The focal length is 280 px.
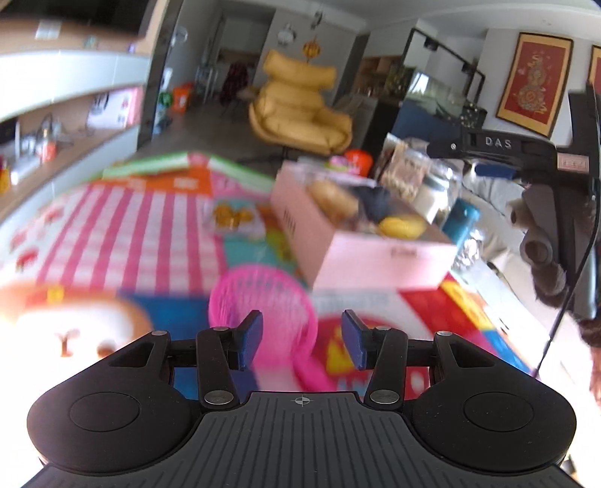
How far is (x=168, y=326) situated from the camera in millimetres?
196

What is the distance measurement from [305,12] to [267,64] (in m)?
3.400

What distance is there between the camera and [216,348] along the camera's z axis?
0.279 feet

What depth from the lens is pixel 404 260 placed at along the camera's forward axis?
0.297 metres

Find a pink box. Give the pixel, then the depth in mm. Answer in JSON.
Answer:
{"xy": [338, 240], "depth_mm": 257}

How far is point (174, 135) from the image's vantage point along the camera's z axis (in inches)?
92.27

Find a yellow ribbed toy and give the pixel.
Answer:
(402, 226)

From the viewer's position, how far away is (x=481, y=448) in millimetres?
37

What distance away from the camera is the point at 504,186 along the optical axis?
174.3 cm

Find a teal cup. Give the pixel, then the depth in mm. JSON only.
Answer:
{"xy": [460, 220], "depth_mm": 505}

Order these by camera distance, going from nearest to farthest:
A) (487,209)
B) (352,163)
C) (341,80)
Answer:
(352,163)
(487,209)
(341,80)

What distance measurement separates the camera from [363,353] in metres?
0.101

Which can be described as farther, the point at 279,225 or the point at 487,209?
the point at 487,209

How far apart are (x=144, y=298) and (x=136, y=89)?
1.863m

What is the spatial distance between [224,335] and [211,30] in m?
5.649

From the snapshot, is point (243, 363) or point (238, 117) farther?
point (238, 117)

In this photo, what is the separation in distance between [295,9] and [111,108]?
14.323 ft

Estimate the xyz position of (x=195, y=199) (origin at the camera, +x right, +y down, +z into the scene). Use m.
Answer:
(-0.148, -0.068, 0.373)

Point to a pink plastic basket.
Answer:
[271,297]

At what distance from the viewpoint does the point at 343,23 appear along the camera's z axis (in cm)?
396.9

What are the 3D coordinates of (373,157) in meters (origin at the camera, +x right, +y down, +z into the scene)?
(0.621, -0.786, 2.299)

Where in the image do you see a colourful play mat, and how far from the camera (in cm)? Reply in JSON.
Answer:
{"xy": [132, 233], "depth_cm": 26.6}
